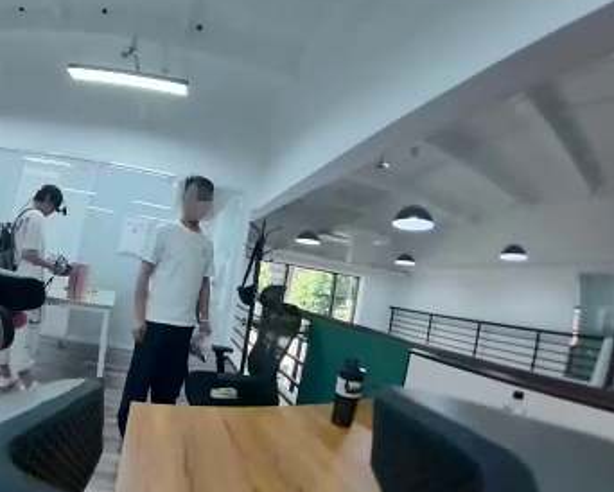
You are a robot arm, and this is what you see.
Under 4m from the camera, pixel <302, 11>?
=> yep
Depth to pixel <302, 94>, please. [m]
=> around 2.83m
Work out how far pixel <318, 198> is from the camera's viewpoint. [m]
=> around 5.91m
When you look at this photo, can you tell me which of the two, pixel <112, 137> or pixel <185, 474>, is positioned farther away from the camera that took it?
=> pixel <112, 137>
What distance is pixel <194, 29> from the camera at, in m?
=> around 2.31m
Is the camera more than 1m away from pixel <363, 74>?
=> yep
